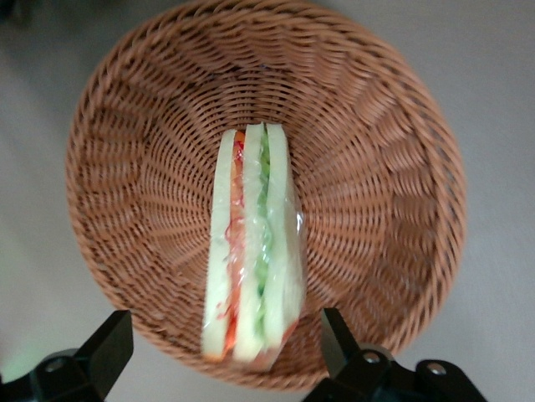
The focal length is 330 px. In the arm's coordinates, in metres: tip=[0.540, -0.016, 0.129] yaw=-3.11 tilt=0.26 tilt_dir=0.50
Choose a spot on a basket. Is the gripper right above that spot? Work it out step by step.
Basket: pixel (376, 167)
Going straight down, the gripper lands at: (252, 295)
Offset right in the picture ≈ 0.068 m
Offset up in the picture ≈ 0.055 m
Picture right, in the arm's axes = (cos(yaw), sin(yaw)) = (cos(-3.11), sin(-3.11)) = (-1.000, -0.032)
Picture up, in the arm's axes = (-sin(yaw), cos(yaw)) = (0.032, -1.000)
Move = offset right × picture right + offset up × picture up = 0.068 × (-1.000, -0.032) + 0.055 × (0.032, -1.000) = (-0.066, -0.057) m
Target = tip + move = (0.540, -0.016) + (-0.066, -0.057) = (0.474, -0.073) m
Length of the move = √((-0.066)² + (-0.057)²) = 0.087 m
Lined up (within 0.02 m)? 0.087 ≥ 0.02, so no
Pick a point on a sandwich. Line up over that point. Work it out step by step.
Sandwich: pixel (252, 252)
Going straight down, the gripper lands at: (252, 295)
Offset right in the picture ≈ -0.004 m
Offset up in the picture ≈ 0.018 m
Picture right, in the arm's axes = (cos(yaw), sin(yaw)) = (cos(-3.11), sin(-3.11)) = (-1.000, -0.032)
Picture up, in the arm's axes = (-sin(yaw), cos(yaw)) = (0.032, -1.000)
Move = offset right × picture right + offset up × picture up = -0.004 × (-1.000, -0.032) + 0.018 × (0.032, -1.000) = (0.005, -0.018) m
Target = tip + move = (0.540, -0.016) + (0.005, -0.018) = (0.545, -0.034) m
Length of the move = √(0.005² + (-0.018)²) = 0.019 m
Lined up to begin with (within 0.02 m)? 0.019 < 0.02, so yes
